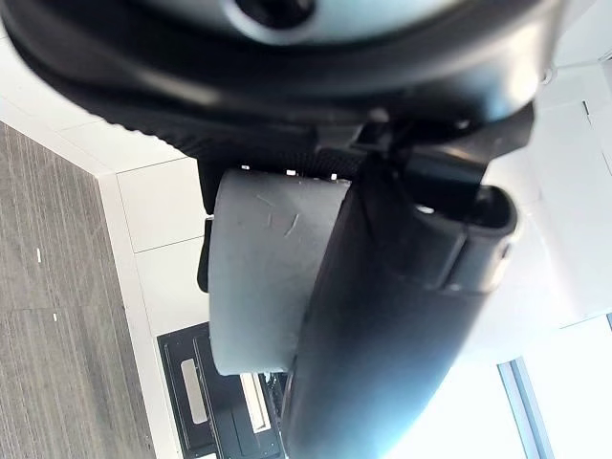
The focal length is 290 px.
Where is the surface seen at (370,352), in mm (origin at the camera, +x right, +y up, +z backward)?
(12, -27, -69)

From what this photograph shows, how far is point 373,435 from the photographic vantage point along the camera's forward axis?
81 mm

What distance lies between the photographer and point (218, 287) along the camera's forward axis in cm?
8.6

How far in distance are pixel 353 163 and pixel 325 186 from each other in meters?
0.013

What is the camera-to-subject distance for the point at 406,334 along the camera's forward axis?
0.213 feet

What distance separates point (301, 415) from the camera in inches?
3.37

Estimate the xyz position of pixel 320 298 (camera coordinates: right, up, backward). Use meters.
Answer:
(0.001, -0.015, -0.073)

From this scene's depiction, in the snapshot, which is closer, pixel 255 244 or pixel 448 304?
pixel 448 304

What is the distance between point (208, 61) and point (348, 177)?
0.060 m

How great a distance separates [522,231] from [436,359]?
0.190ft

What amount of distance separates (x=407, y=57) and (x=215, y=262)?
0.229 ft

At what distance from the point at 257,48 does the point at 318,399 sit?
0.082 meters

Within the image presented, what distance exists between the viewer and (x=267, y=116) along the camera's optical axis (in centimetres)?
5.0

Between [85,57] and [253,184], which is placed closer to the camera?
[85,57]

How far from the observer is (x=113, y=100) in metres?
0.052

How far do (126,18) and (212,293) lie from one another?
66mm

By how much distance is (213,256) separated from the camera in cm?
8.6

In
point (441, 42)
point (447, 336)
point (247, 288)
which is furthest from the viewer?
point (247, 288)

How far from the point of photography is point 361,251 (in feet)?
0.202

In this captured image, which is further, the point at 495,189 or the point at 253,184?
the point at 253,184

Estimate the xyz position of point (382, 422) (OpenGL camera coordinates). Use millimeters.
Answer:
(17, -49, -78)

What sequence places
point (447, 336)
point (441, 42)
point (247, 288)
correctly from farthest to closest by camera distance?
point (247, 288), point (447, 336), point (441, 42)

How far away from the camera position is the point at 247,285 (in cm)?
8.7
